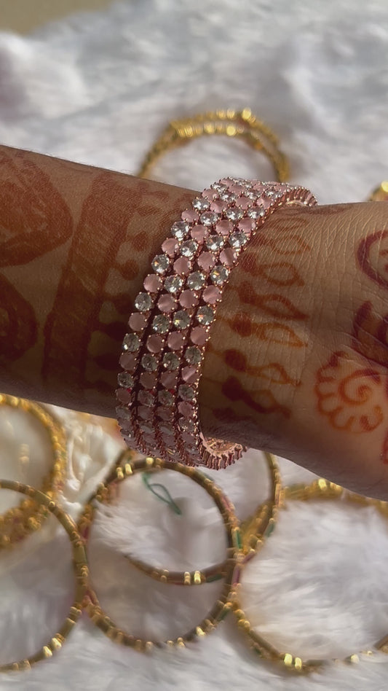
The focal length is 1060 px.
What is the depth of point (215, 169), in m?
0.375
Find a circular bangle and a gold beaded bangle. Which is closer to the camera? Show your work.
Circular bangle: pixel (188, 321), depth ≈ 25.4 cm
Gold beaded bangle: pixel (228, 563), depth ≈ 32.8 cm
Comparison: 25.4 < 32.8
Closer to the camera: circular bangle
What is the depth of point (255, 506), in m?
0.346
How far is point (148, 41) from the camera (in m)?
0.373
